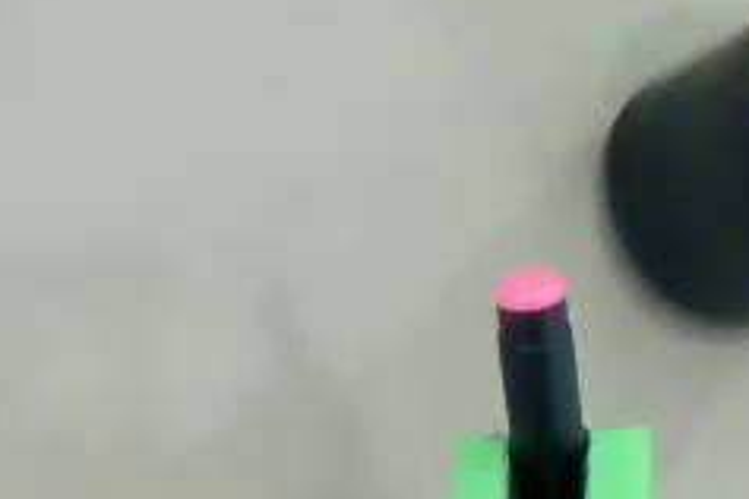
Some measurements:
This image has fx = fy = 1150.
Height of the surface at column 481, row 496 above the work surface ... 16.3 cm
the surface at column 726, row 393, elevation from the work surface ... 0.0 cm
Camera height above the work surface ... 29.7 cm
